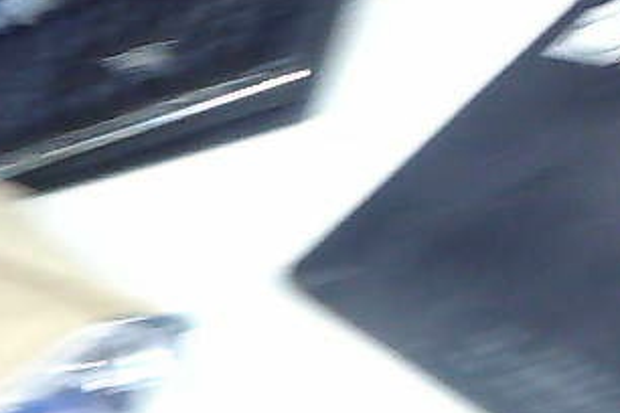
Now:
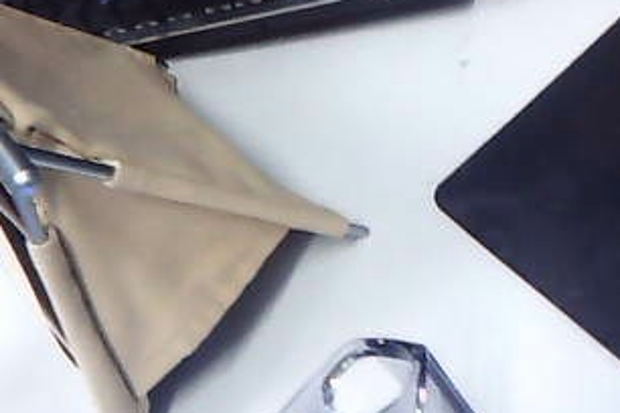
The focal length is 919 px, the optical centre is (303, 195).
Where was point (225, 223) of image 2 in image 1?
[32, 291]
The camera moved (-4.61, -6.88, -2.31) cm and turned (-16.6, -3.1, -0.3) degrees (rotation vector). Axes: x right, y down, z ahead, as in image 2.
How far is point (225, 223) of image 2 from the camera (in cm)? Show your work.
Same point in image 1: (32, 291)
Lens distortion: small
With the camera's turn undone = (32, 291) rotated by (16.6, 3.1, 0.3) degrees = (83, 22)
Disparity in y = 22 − 223 = -201 px
Pixels from centre = 22 − 195 = -173 px
Depth = (focal length × move down − pixels from centre × move ahead) ÷ disparity = (919 × (-6.88) − (-173) × (-2.31)) ÷ (-201) = (-6322.72 − 399.63) ÷ (-201) = -6722.35 ÷ (-201) = 33.4 cm
